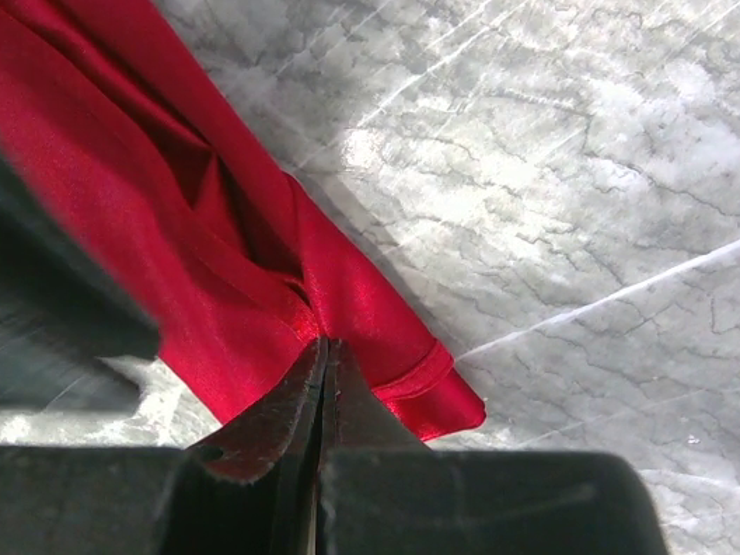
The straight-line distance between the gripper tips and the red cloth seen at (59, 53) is 11.2 centimetres.
